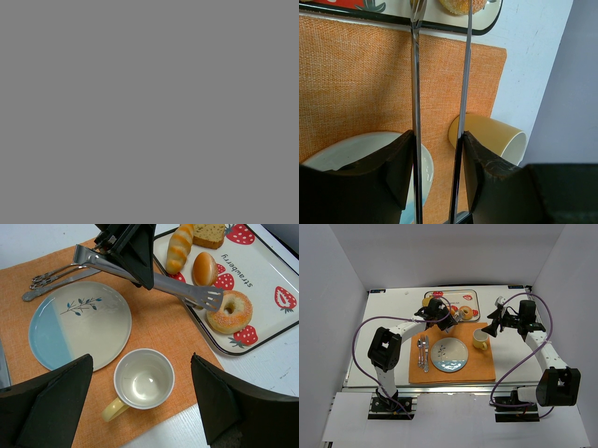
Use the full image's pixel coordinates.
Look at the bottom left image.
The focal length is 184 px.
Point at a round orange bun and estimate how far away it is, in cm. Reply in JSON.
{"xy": [205, 268], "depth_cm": 38.3}
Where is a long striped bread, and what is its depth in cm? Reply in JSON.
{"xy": [179, 245], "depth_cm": 39.3}
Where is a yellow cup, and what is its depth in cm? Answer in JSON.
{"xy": [144, 378], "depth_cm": 33.3}
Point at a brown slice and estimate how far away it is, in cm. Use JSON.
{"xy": [208, 233], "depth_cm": 44.5}
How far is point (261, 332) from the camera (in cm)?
37.4
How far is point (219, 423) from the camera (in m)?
0.091
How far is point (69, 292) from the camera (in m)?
0.404
